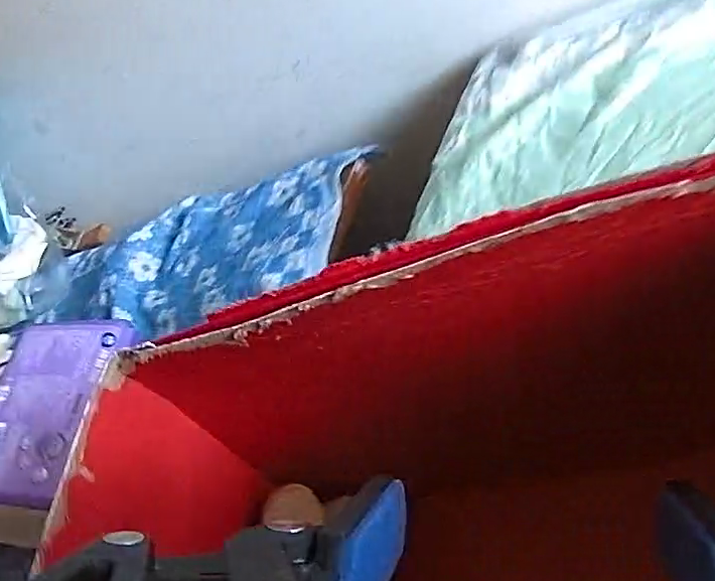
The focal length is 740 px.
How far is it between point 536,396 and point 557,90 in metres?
0.300

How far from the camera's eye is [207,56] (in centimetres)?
69.6

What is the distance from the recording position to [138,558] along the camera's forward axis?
0.086 metres

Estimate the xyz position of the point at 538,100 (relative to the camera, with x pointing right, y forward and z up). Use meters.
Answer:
(0.119, 0.491, 0.130)

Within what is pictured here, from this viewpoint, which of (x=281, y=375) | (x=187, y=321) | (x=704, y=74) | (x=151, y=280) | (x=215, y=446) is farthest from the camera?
(x=151, y=280)

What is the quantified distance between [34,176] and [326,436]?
761 mm

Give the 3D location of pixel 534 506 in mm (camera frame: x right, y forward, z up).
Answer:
(69, 289, -87)

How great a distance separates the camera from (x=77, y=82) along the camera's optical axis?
76.9 cm

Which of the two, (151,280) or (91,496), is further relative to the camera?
(151,280)

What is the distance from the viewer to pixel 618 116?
0.434 metres

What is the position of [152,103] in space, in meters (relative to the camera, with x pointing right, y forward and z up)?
(-0.222, 0.761, 0.193)

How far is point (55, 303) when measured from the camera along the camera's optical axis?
0.860m

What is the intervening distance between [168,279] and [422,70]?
0.293 metres

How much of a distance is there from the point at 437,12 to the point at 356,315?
0.421 metres

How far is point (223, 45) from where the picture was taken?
2.231 feet

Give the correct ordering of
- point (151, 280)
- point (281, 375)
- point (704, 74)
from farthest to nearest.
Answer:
1. point (151, 280)
2. point (704, 74)
3. point (281, 375)

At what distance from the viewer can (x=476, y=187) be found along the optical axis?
1.524 feet

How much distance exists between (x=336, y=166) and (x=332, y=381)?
368 mm

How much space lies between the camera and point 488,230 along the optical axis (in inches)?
8.28

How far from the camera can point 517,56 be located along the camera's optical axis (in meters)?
0.550

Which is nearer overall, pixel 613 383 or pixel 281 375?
pixel 613 383

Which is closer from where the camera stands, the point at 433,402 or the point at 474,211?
the point at 433,402

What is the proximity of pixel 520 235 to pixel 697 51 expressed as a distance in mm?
318
